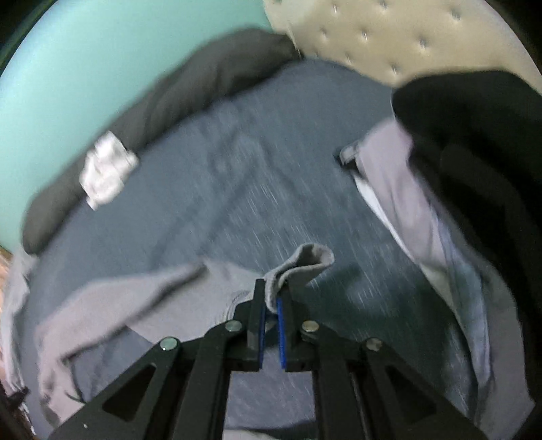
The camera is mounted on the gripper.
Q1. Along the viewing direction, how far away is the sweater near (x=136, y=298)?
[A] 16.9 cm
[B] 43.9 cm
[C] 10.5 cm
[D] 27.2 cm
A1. D

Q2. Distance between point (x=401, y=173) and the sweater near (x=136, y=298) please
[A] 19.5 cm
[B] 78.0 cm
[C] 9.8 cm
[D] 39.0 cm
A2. D

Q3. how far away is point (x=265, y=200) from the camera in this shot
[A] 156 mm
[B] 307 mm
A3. B

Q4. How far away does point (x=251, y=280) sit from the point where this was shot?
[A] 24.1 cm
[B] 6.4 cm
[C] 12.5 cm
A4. A

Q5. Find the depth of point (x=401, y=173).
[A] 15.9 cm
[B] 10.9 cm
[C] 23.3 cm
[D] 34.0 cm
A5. A

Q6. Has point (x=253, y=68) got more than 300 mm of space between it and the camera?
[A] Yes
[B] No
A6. A

